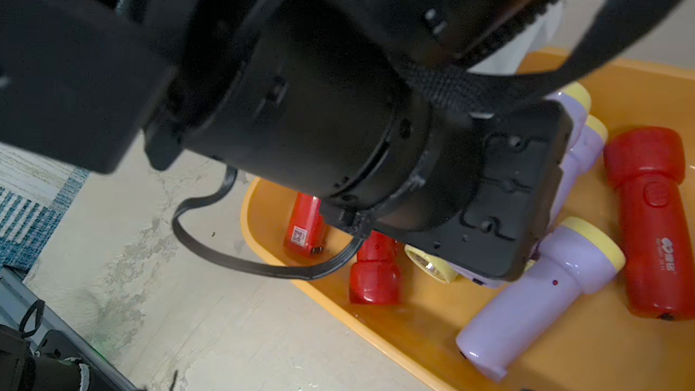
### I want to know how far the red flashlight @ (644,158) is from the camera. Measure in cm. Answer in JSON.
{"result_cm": 26.2}

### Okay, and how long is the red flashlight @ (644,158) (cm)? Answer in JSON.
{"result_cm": 12.5}

